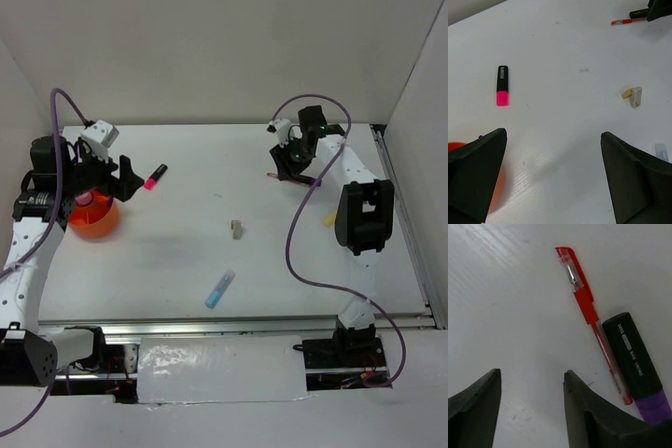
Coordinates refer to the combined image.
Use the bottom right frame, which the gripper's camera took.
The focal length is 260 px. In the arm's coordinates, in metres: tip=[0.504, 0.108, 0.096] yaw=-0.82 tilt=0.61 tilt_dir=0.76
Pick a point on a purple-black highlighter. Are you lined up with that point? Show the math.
Purple-black highlighter: at (637, 363)
Going straight down, the gripper lands at: (536, 341)
Offset right in the picture ≈ 0.084 m
Offset up in the picture ≈ -0.014 m
Picture right, in the arm's axes = (cos(yaw), sin(yaw)) = (cos(-0.82), sin(-0.82)) = (0.682, -0.731)
Picture up, in the arm's axes = (-sin(yaw), cos(yaw)) = (0.731, 0.682)
Move = offset right × picture right + offset up × picture up = 0.084 × (0.682, -0.731) + (-0.014) × (0.731, 0.682) = (0.047, -0.071) m
Target = tip + move = (0.504, 0.108) + (0.047, -0.071) = (0.551, 0.037) m
Distance to move = √(0.047² + (-0.071)²) = 0.085 m
Lined up (within 0.02 m)? 0.085 ≥ 0.02, so no
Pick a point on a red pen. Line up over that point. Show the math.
Red pen: at (592, 311)
Going straight down, the gripper lands at: (536, 341)
Offset right in the picture ≈ 0.046 m
Offset up in the picture ≈ 0.027 m
Picture right, in the arm's axes = (cos(yaw), sin(yaw)) = (cos(-0.82), sin(-0.82)) = (0.682, -0.731)
Picture up, in the arm's axes = (-sin(yaw), cos(yaw)) = (0.731, 0.682)
Move = offset right × picture right + offset up × picture up = 0.046 × (0.682, -0.731) + 0.027 × (0.731, 0.682) = (0.051, -0.015) m
Target = tip + move = (0.504, 0.108) + (0.051, -0.015) = (0.555, 0.093) m
Distance to move = √(0.051² + (-0.015)²) = 0.053 m
Lined up to begin with (within 0.02 m)? 0.053 ≥ 0.02, so no
